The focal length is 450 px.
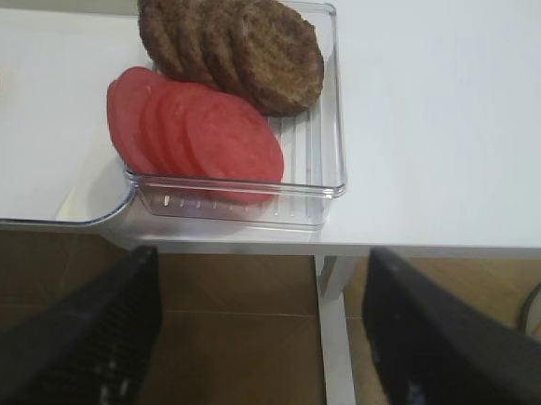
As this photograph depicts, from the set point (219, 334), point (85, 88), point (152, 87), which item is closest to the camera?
point (152, 87)

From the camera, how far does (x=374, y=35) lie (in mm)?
431

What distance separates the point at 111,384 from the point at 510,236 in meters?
0.297

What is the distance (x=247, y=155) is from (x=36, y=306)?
3.279 ft

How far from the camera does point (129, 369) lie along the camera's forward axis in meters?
0.099

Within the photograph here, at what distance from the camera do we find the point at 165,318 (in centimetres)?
110.9

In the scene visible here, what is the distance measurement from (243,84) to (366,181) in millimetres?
113

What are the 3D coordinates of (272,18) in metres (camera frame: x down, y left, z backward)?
(-0.137, -0.001, -0.335)

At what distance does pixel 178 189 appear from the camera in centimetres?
26.9

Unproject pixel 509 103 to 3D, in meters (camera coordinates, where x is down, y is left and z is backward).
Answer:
(-0.084, -0.203, -0.389)

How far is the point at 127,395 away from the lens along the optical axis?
0.098 meters

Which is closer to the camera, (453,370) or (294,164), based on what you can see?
(453,370)

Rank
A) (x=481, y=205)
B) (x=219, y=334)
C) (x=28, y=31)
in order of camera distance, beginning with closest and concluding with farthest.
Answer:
(x=481, y=205)
(x=28, y=31)
(x=219, y=334)

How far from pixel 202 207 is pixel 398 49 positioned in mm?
255

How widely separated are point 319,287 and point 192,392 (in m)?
0.383

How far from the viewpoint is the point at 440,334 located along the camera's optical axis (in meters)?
0.077

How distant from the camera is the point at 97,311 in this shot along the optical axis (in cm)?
8.3

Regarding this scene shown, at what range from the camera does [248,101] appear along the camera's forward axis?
0.325 meters

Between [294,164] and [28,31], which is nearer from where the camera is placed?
[294,164]

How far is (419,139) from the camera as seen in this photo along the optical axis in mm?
359

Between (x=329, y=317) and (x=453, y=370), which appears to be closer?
(x=453, y=370)

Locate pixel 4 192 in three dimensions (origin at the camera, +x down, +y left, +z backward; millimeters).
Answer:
(-7, 178, -305)

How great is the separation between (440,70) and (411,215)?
16.6 centimetres
